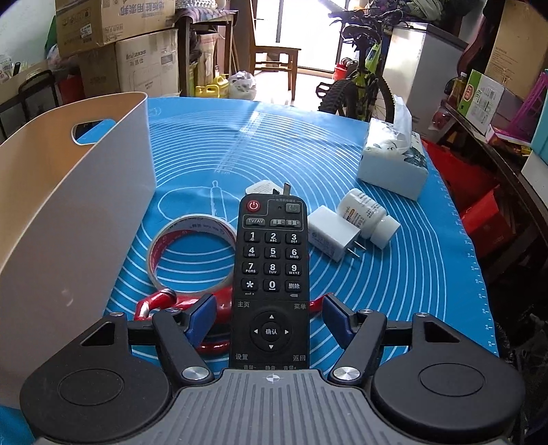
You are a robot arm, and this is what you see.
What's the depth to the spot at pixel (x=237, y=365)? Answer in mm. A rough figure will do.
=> 135
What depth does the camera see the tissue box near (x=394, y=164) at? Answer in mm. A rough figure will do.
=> 277
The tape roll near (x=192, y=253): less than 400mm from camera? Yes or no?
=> Yes
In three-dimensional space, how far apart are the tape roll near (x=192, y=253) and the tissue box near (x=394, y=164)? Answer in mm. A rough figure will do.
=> 248
